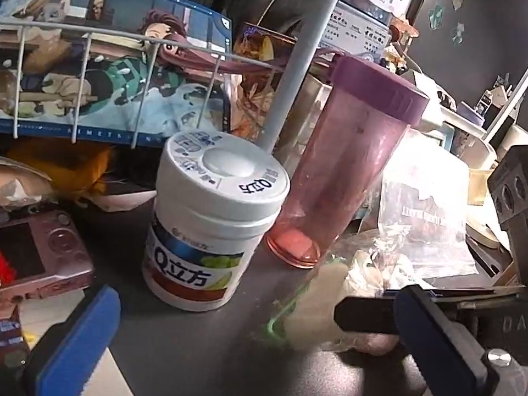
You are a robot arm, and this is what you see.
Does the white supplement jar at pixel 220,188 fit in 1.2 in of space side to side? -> no
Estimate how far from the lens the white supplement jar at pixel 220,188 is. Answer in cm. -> 15.7 cm
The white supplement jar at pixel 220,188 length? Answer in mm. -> 111 mm
